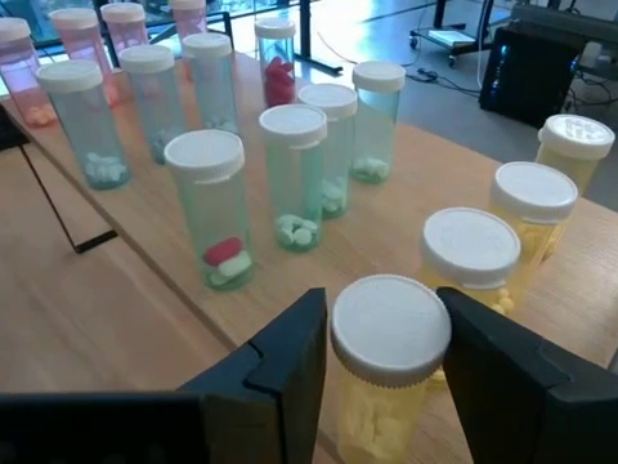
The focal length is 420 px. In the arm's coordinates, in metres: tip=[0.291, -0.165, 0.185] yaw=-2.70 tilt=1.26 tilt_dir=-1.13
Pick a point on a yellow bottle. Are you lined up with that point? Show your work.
Yellow bottle: at (390, 338)
Where the gripper would land if lowered straight down: (389, 302)
Error right in the image ≈ -0.002 m
Error up in the image ≈ -0.020 m
Image right, in the arm's axes = (cos(yaw), sin(yaw)) = (cos(-2.70), sin(-2.70)) = (-0.904, -0.427)
Image up, in the arm's axes = (-sin(yaw), cos(yaw)) = (0.427, -0.904)
Move = error right × image right + error up × image up = -0.002 × (-0.904, -0.427) + (-0.020) × (0.427, -0.904) = (-0.007, 0.019) m
Target = tip + move = (0.291, -0.165) + (-0.007, 0.019) = (0.284, -0.146) m
Length of the move = √((-0.007)² + 0.019²) = 0.02025 m
Lined up (within 0.02 m)? 0.02025 ≥ 0.02, so no
